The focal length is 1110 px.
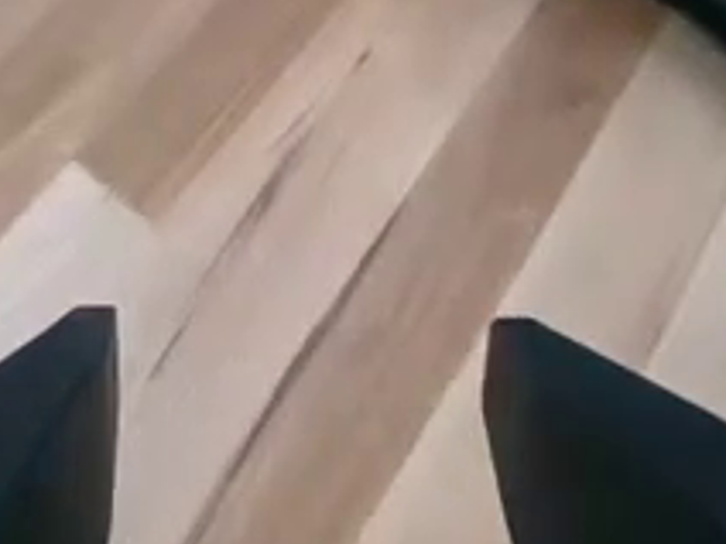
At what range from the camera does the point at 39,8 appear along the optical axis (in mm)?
332

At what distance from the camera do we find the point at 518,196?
1.259 feet

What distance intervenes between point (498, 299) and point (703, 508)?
29.6 cm

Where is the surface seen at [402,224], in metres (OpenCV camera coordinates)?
(0.011, -0.016, 0.362)

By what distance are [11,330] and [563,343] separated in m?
0.23

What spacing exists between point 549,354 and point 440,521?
24.7 cm

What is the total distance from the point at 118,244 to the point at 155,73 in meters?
0.06

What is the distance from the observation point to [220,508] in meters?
0.31

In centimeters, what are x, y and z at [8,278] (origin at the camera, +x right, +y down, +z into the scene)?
(-10.0, 0.2, 30.4)

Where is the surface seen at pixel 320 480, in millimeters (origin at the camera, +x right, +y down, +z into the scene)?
(-14, 59, 325)

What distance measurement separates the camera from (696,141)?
424 millimetres

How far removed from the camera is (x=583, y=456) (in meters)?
0.09

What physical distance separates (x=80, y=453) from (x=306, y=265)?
258 millimetres

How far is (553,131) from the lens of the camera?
39.9cm

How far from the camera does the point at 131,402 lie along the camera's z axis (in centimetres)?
30.8

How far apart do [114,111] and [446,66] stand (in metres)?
0.12

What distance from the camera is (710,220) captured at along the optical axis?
0.41 metres

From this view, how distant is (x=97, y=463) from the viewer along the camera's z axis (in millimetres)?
93
